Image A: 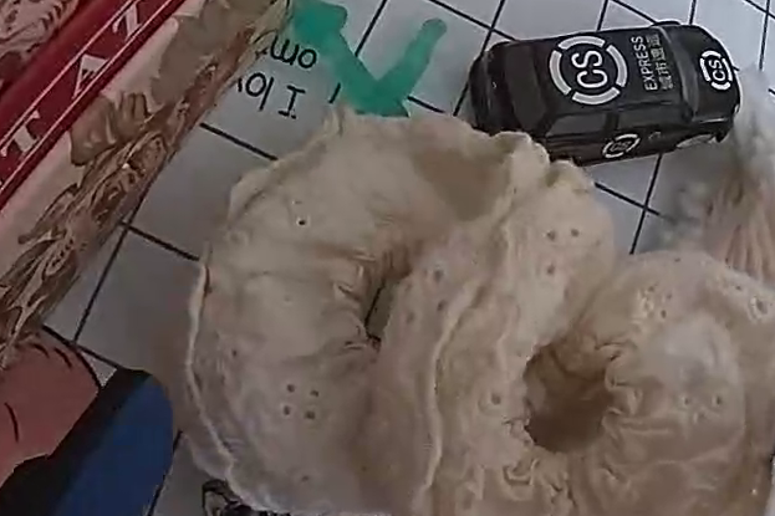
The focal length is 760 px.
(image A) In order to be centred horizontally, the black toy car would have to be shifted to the left.
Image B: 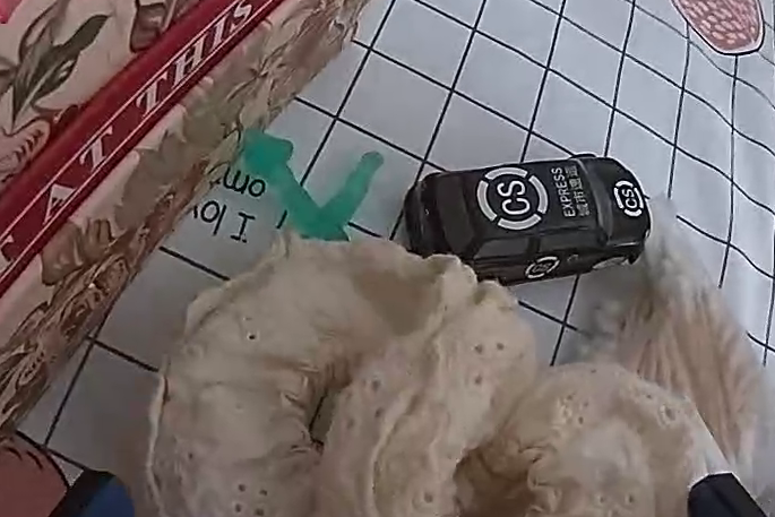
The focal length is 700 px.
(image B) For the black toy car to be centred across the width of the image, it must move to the left.
